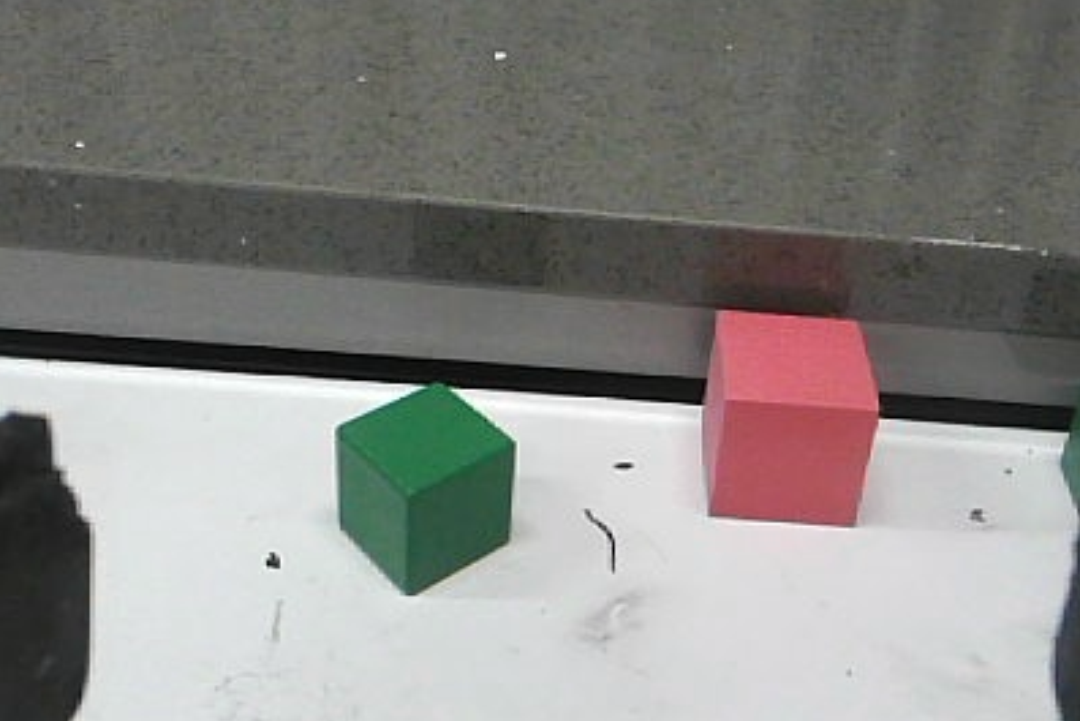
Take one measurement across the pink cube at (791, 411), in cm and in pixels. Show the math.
Real span ≈ 8.0 cm
Edges: (782, 518), (799, 318)
Span in pixels = sqrt((799 - 782)^2 + (518 - 318)^2) = 201 px
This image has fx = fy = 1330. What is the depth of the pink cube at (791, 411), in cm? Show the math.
Distance = focal length * real span / span in pixels = 1330 * 8.0 / 201 = 52.9 cm
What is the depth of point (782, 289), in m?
0.562
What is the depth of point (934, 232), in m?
0.554
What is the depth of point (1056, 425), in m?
0.595
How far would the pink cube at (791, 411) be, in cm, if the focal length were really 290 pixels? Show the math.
Distance = focal length * real span / span in pixels = 290 * 8.0 / 201 = 11.5 cm
